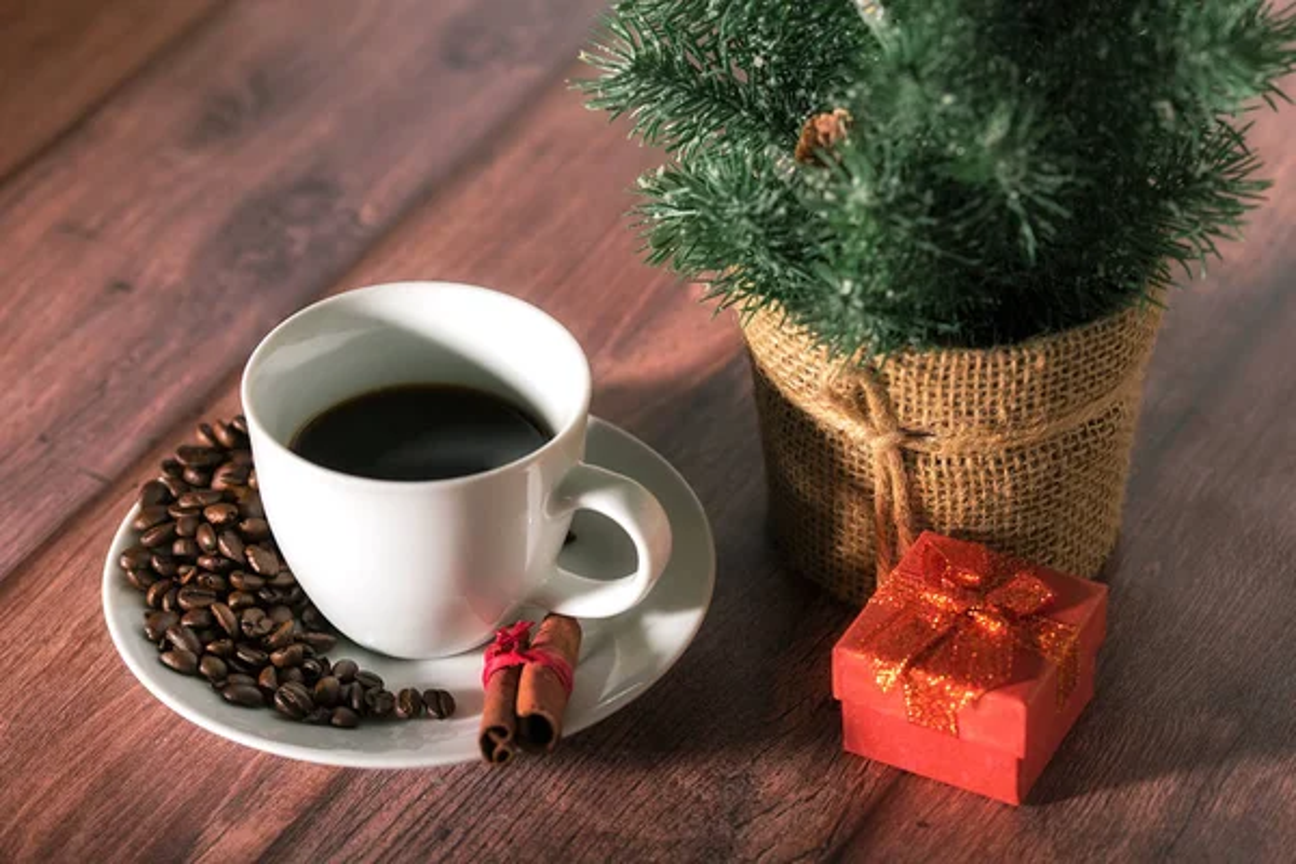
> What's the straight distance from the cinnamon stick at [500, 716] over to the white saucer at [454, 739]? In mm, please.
13mm
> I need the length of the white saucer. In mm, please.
137mm
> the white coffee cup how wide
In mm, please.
90mm
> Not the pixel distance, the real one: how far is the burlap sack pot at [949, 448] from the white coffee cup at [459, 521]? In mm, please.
119mm
